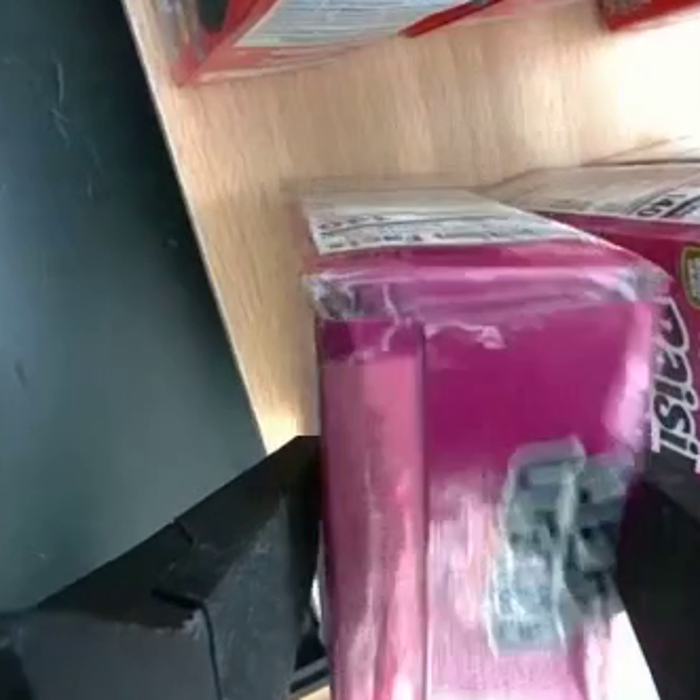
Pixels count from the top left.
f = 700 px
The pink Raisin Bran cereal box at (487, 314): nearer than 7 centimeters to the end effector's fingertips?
yes
